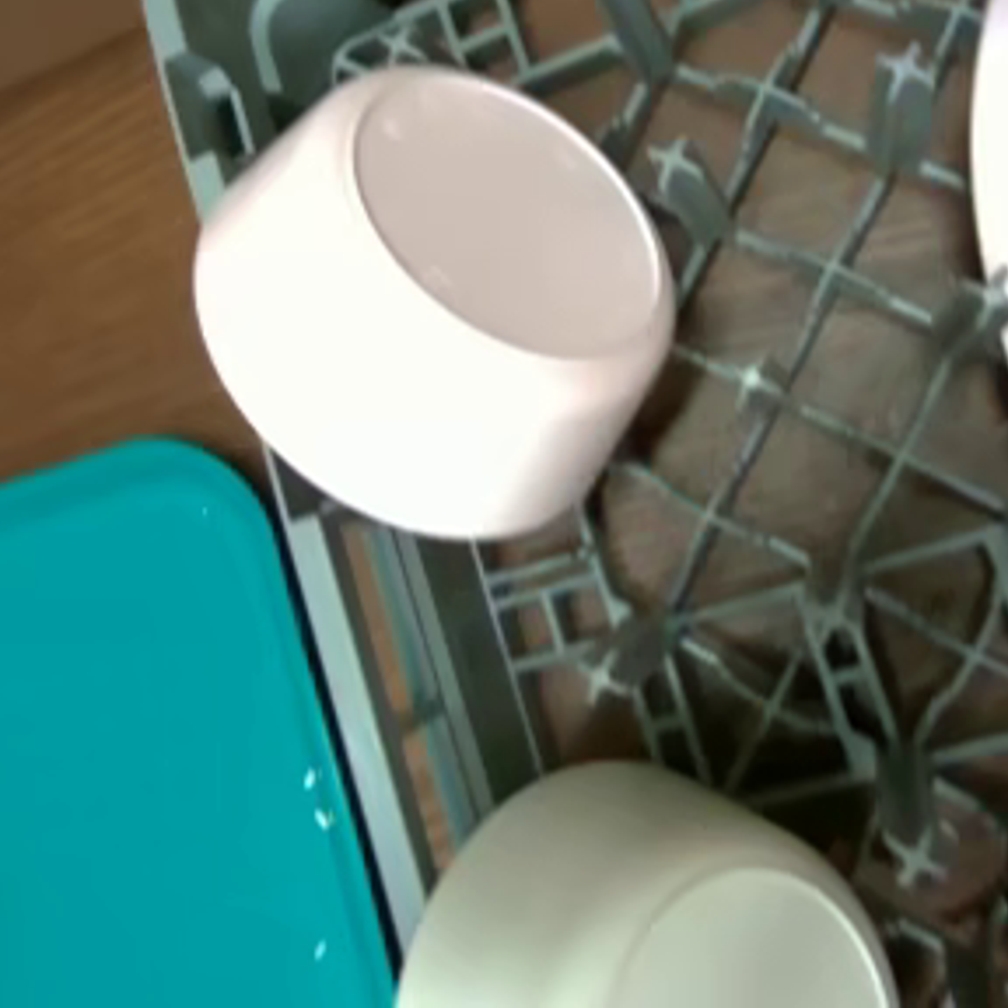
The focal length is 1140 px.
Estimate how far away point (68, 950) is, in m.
0.397
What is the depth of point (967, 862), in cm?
30.2
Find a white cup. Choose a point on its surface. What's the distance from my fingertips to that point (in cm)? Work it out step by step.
Where the fingertips would meet: pixel (470, 790), depth ≈ 9.5 cm
White cup: pixel (432, 271), depth ≈ 23.5 cm
Forward = object depth - fingertip depth = 23.5 - 9.5 = 14.0 cm
Right of the fingertips ≈ -0.8 cm
Down from the fingertips ≈ -5.6 cm
Straight-line distance = sqrt(forward^2 + right^2 + down^2) = sqrt(14.0^2 + (-0.8)^2 + (-5.6)^2) = 15.1 cm
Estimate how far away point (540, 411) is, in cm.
24.2
